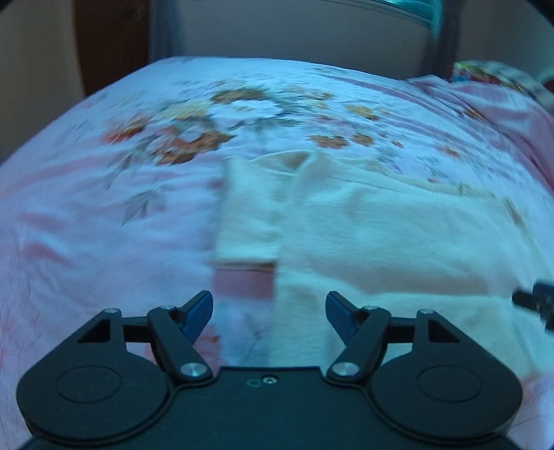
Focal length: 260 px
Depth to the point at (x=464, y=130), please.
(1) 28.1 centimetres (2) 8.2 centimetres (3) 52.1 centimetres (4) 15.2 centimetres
(3) 52.1 centimetres
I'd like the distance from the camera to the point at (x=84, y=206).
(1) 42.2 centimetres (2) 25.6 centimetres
(2) 25.6 centimetres
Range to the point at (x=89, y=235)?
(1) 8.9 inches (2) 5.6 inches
(1) 8.9 inches
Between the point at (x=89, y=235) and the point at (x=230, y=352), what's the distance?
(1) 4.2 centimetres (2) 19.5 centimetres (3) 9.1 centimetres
(2) 19.5 centimetres
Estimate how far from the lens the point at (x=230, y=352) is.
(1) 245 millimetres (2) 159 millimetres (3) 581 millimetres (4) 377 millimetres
(2) 159 millimetres
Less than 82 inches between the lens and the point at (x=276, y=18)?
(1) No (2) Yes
(2) Yes
